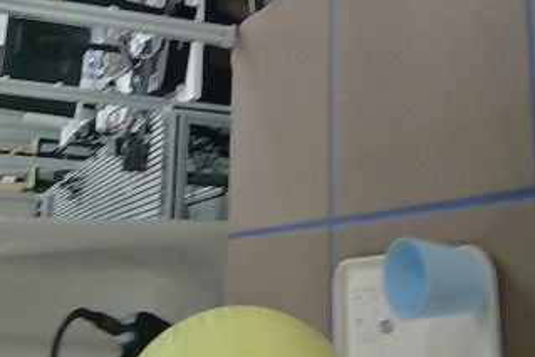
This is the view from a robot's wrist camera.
The real-world width of the cup at (431, 279) is close to 7 cm.
From the lens, the cup at (431, 279) is about 71 cm away.
In the real world, the longest dimension of the cup at (431, 279) is about 10 cm.
